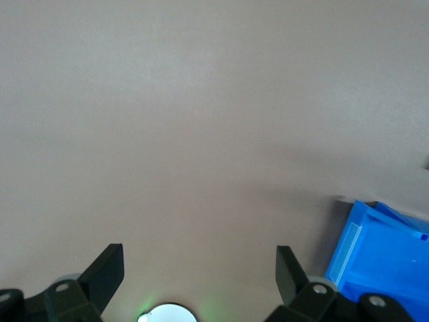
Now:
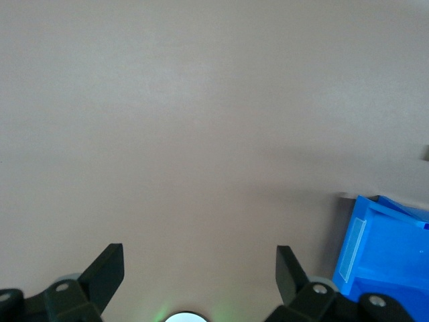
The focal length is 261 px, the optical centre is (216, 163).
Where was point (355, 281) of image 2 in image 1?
[345, 285]
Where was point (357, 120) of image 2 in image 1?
[362, 123]
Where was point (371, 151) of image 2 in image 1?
[373, 155]
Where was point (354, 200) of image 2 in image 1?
[352, 205]
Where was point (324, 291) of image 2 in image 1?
on the gripper
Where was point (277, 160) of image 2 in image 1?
[277, 158]
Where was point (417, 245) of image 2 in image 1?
[411, 254]
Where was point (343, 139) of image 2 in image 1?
[346, 141]
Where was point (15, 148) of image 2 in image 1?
[8, 125]
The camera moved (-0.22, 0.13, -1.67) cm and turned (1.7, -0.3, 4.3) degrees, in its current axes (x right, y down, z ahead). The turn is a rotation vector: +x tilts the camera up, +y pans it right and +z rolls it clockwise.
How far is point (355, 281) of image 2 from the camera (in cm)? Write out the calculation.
Same point in image 1: (345, 285)
Lens distortion: small
With the camera's turn undone = (345, 285) rotated by (-1.7, 0.3, -4.3) degrees = (358, 285)
Disparity in y = 285 - 281 = 4 px, too small to triangulate
Depth by eye: about 63.4 cm
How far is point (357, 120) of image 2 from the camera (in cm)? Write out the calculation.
Same point in image 1: (362, 123)
Lens distortion: small
With the camera's turn undone = (362, 123) rotated by (-1.7, 0.3, -4.3) degrees = (360, 120)
Disparity in x = 360 - 357 = 3 px, too small to triangulate
Depth by eye: about 57.4 cm
